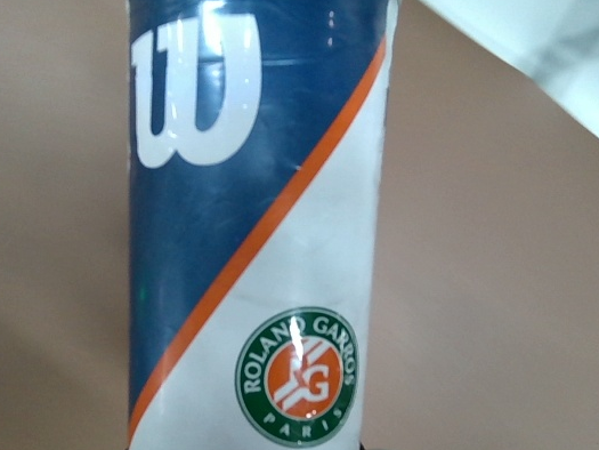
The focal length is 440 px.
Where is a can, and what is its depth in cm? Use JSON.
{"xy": [260, 83], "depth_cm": 9.4}
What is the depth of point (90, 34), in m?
0.366
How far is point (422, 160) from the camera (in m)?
0.374
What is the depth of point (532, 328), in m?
0.378
